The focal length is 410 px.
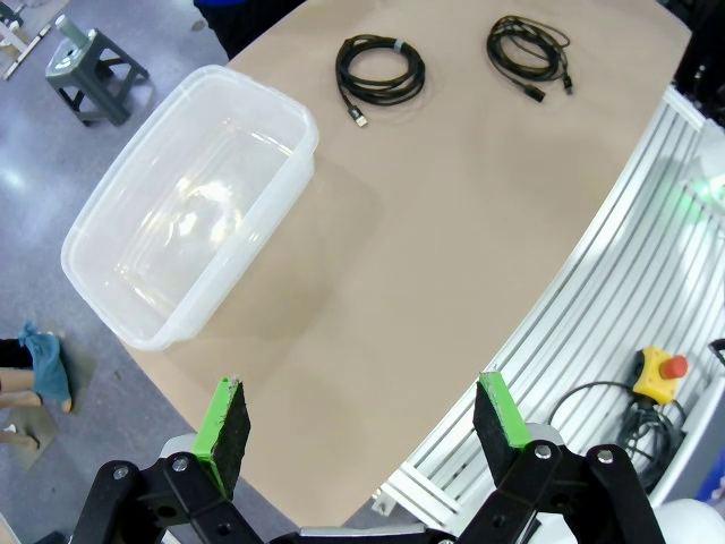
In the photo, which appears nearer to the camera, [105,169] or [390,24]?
[390,24]

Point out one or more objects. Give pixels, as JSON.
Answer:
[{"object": "clear plastic bin", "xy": [187, 209]}]

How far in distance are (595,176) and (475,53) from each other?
10.51 inches

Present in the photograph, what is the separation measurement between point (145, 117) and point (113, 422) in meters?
1.362

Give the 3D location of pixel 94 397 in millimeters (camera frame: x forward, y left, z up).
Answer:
(1400, 1097, -488)

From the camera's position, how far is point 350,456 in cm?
47.0

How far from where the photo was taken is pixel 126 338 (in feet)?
1.291

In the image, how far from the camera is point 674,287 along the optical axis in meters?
0.618

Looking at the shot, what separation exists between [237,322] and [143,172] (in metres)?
0.246

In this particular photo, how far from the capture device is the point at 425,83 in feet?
1.843

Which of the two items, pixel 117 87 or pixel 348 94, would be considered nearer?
pixel 348 94

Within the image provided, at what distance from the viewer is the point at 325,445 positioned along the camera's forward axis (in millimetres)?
475

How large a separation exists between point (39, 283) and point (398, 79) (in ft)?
6.171

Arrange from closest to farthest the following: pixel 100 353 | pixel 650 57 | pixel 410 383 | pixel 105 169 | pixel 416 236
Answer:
1. pixel 410 383
2. pixel 416 236
3. pixel 650 57
4. pixel 100 353
5. pixel 105 169

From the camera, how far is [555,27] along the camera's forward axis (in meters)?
0.573

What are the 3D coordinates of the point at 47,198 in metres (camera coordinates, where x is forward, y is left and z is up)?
(1.611, 1.574, 0.402)

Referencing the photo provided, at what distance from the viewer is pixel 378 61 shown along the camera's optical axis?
1.887ft

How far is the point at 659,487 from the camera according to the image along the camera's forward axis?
1.628 feet
